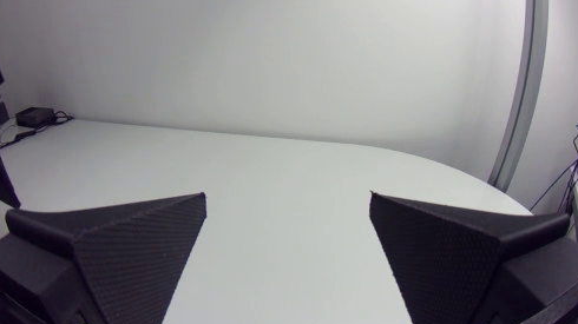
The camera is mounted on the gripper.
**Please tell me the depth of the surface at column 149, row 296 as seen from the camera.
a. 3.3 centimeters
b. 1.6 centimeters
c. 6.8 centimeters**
c. 6.8 centimeters

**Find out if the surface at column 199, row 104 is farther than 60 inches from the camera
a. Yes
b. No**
b. No

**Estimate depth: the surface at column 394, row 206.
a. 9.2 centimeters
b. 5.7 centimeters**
a. 9.2 centimeters

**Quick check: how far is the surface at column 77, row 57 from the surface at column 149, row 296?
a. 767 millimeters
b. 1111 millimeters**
b. 1111 millimeters

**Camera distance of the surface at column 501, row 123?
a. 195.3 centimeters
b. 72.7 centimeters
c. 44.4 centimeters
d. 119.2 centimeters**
b. 72.7 centimeters

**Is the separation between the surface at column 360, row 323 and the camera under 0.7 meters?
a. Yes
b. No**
a. Yes

